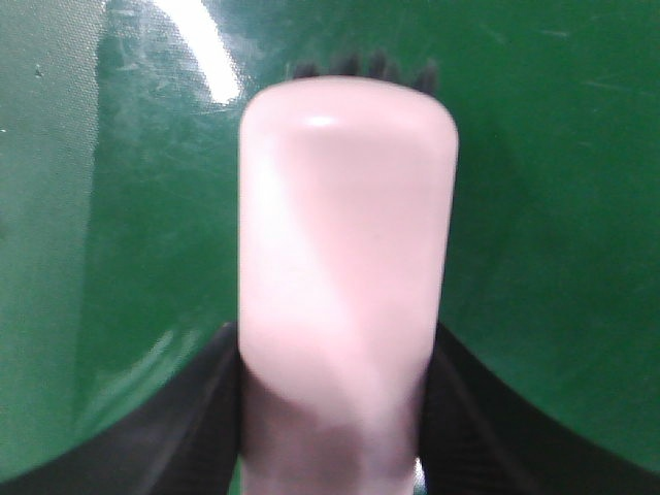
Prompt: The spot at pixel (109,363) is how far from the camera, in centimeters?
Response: 24.6 cm

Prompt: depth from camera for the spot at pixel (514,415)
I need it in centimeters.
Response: 8.1 cm

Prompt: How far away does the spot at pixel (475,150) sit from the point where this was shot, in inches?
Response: 8.2 in

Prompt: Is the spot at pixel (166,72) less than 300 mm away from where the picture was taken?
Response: yes

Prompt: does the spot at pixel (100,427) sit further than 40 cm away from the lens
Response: no

